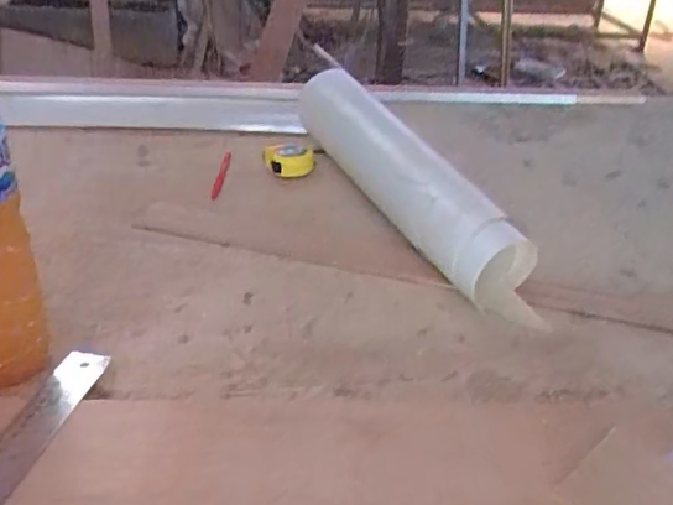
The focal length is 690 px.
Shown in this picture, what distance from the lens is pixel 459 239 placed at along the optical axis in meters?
0.737

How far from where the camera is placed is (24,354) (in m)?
0.602

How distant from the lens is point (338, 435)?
22.02 inches

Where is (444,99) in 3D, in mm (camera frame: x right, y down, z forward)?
(200, -282, 1270)

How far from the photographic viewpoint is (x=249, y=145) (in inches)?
41.66

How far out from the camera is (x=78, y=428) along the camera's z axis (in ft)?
1.836

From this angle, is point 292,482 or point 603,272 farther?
point 603,272

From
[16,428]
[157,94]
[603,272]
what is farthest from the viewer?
[157,94]

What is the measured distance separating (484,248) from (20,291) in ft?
1.447

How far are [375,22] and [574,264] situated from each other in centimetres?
216.8

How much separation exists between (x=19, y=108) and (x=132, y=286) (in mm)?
630

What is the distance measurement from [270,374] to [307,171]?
1.322 feet

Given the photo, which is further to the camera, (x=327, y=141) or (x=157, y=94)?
(x=157, y=94)

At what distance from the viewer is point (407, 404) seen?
60.8 centimetres

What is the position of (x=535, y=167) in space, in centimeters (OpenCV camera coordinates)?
(30.1, -12.9, 104.4)

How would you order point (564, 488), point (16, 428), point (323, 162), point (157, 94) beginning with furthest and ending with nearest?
1. point (157, 94)
2. point (323, 162)
3. point (16, 428)
4. point (564, 488)

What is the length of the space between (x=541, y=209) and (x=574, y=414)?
1.264 feet

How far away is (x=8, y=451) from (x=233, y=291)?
279 mm

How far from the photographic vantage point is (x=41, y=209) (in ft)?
2.811

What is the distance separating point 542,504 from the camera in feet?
1.634

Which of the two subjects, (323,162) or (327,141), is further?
(327,141)

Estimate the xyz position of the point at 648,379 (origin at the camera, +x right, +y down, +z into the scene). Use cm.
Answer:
(29.5, 12.0, 65.0)

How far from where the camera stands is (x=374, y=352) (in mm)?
672
